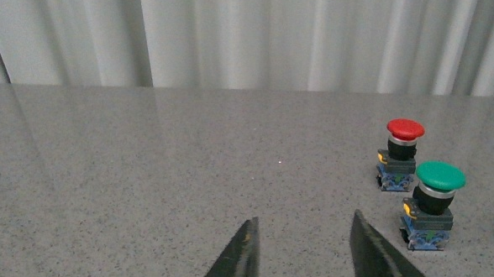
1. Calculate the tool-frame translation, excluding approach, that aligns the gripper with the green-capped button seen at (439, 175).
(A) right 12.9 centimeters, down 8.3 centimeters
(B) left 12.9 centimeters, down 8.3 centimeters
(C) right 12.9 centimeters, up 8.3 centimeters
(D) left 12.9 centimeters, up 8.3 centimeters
A
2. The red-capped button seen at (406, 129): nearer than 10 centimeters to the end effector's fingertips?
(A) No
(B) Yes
A
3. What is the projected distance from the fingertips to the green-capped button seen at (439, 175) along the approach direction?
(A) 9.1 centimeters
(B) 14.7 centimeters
B
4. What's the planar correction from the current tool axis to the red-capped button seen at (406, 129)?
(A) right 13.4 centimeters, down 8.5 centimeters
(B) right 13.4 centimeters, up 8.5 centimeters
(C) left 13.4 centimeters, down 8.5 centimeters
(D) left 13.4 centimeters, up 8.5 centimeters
A
